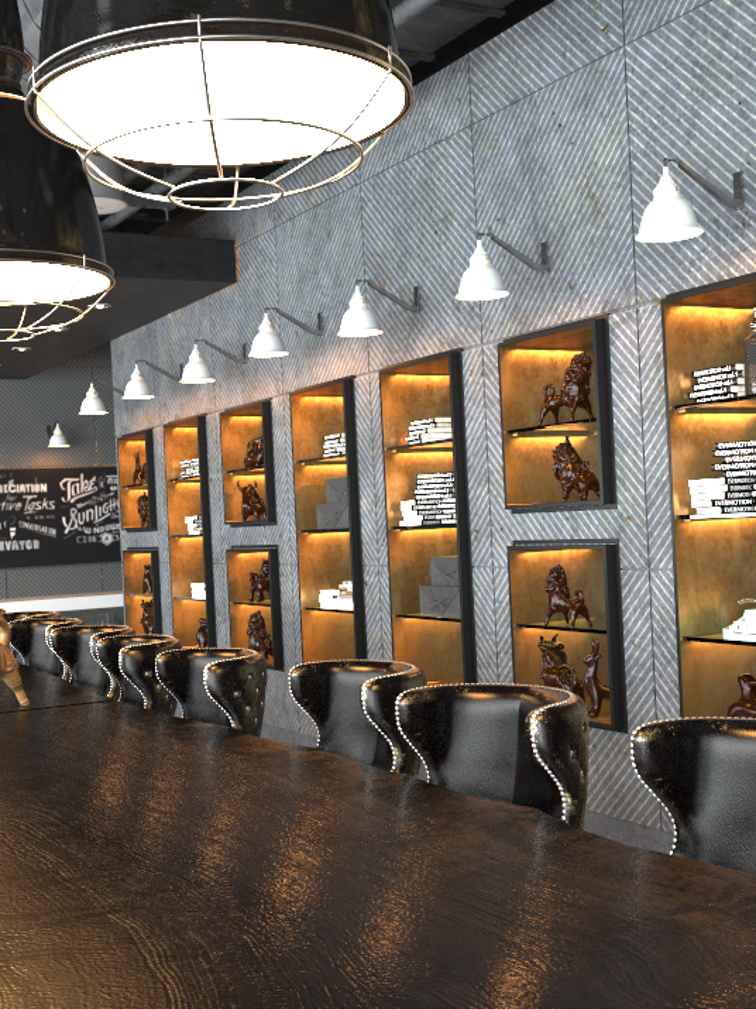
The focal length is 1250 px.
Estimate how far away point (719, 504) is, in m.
4.992
